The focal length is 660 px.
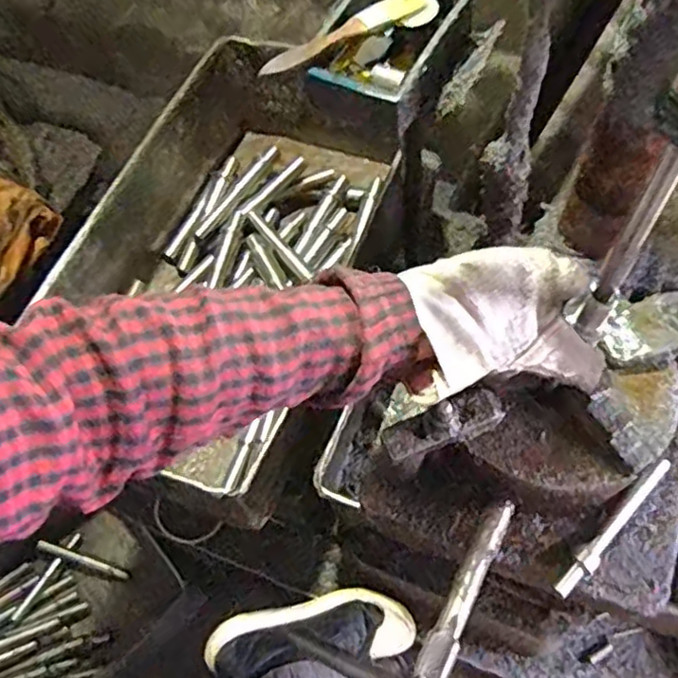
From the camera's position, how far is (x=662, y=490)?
0.565m

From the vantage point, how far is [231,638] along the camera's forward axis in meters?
0.744

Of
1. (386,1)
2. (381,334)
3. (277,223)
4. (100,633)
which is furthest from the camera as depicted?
(100,633)

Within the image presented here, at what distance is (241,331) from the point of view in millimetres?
383

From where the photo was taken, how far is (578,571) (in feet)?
1.716

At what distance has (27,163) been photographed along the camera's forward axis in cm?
135.0

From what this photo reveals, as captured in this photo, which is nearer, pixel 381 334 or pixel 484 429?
pixel 381 334

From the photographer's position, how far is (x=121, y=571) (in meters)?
1.353

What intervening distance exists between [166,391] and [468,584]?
0.951ft

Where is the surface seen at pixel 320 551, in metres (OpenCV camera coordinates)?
(-0.027, 0.301, 0.925)

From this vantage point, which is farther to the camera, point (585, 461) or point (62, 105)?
point (62, 105)

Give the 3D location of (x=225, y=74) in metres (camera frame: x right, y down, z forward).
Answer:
(-0.154, -0.358, 0.917)

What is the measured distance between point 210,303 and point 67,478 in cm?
12.1

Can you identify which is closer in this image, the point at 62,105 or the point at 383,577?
the point at 383,577

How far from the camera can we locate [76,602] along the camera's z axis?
1.314 meters

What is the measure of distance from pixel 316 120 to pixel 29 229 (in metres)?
0.540

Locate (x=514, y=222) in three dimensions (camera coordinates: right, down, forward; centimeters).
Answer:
(16.1, -10.6, 60.5)

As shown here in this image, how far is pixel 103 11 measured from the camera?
187.0 cm

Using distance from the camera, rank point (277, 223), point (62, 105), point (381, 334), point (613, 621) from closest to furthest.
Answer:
point (381, 334)
point (613, 621)
point (277, 223)
point (62, 105)

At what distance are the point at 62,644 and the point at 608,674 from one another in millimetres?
999

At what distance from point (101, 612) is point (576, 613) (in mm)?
947

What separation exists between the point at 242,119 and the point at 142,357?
724 mm

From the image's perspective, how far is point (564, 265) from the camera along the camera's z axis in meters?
0.464
